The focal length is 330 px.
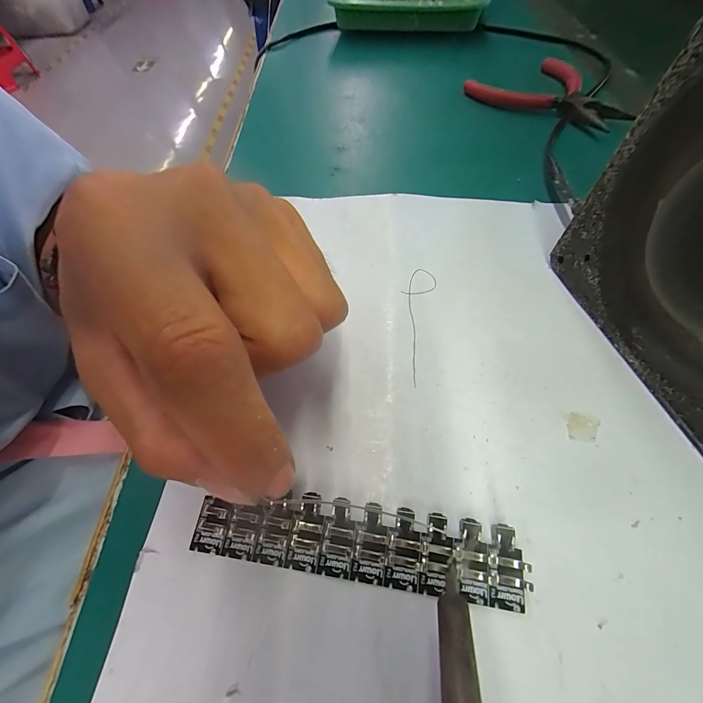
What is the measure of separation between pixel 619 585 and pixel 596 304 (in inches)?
4.52

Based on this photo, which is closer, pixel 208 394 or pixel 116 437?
pixel 208 394

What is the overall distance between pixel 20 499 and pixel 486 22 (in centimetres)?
61.7

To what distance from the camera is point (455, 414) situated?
13.8 centimetres

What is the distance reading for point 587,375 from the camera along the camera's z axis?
0.146m

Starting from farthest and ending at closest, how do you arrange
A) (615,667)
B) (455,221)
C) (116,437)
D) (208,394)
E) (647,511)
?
(116,437) > (455,221) > (647,511) > (615,667) > (208,394)

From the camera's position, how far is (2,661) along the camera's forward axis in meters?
0.215

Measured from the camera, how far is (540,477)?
12.5 cm

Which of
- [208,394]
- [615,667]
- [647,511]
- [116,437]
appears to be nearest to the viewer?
[208,394]

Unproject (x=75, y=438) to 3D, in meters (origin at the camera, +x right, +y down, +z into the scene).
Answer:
(-0.216, 0.068, 0.260)

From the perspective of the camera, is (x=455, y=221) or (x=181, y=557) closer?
(x=181, y=557)

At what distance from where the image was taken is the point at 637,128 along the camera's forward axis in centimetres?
12.1

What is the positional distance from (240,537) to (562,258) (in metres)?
0.192

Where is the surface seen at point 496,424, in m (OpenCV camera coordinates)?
(0.059, 0.030, 0.135)

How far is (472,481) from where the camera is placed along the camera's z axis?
12.5cm

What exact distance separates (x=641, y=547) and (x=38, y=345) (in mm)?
343

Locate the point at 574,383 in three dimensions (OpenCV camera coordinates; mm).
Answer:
(96, 14, 143)

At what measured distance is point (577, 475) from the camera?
0.125m

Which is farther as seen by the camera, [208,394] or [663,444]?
[663,444]

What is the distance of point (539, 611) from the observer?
10.4 centimetres

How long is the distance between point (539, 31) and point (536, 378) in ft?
1.323

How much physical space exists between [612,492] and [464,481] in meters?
0.053

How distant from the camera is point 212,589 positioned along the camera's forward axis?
11.0 centimetres
